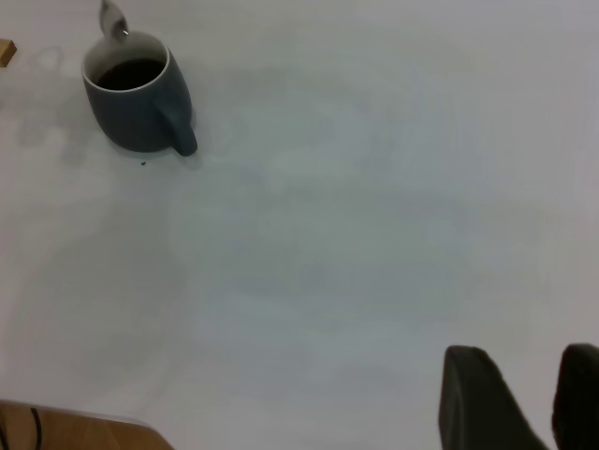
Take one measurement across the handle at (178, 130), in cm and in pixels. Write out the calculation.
Real size: about 7.0 cm
Edge pixels: (162, 93), (190, 155)
Size in pixels = sqrt((190 - 162)^2 + (155 - 93)^2) = 68 px
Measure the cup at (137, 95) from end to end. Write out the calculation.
Real size: about 10.7 cm
Edge pixels: (124, 42), (152, 151)
Size in pixels = sqrt((152 - 124)^2 + (151 - 42)^2) = 113 px
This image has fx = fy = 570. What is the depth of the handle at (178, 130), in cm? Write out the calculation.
Distance from the camera = focal length * real size / size in pixels = 570 * 7.0 / 68 = 58.7 cm
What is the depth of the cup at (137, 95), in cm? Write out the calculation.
Distance from the camera = focal length * real size / size in pixels = 570 * 10.7 / 113 = 54.0 cm
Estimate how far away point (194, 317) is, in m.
0.50
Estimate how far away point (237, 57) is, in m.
0.65
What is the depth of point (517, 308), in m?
0.51
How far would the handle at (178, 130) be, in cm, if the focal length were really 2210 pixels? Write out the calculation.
Distance from the camera = focal length * real size / size in pixels = 2210 * 7.0 / 68 = 227.5 cm
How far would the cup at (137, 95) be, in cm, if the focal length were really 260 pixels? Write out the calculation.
Distance from the camera = focal length * real size / size in pixels = 260 * 10.7 / 113 = 24.6 cm
